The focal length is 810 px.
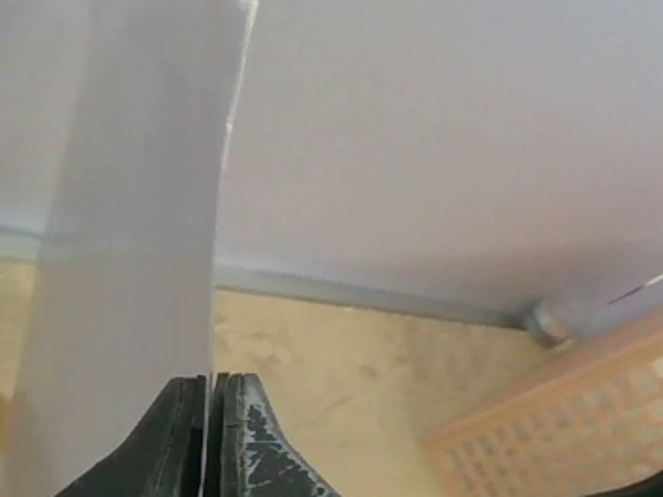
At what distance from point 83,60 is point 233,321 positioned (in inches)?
11.97

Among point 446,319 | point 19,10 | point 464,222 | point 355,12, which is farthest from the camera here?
point 446,319

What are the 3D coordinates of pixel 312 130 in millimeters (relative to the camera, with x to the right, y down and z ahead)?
(-16, -88, 607)

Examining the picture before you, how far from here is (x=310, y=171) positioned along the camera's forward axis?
25.75 inches

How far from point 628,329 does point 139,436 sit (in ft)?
2.513

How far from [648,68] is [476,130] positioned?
0.137 meters

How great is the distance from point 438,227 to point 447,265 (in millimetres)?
94

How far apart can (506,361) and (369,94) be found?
1.609 ft

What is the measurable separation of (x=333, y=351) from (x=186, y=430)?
0.686 meters

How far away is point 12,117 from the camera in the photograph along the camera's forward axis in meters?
0.515

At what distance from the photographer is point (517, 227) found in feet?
2.754

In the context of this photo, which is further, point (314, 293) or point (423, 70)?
point (314, 293)

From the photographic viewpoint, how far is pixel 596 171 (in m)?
0.769

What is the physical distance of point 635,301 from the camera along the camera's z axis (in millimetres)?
1098

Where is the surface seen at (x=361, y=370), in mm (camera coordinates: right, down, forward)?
(27, 120, 801)

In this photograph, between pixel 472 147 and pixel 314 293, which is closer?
pixel 472 147

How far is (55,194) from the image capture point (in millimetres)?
594

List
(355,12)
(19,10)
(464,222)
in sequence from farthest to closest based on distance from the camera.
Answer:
1. (464,222)
2. (355,12)
3. (19,10)

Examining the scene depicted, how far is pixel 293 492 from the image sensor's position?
8.8cm

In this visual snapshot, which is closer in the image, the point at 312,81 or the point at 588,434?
the point at 312,81

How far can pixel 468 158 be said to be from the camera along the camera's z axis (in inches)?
27.41

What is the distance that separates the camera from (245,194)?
0.661 metres

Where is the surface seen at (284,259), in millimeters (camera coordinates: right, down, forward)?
(-48, 11, 781)
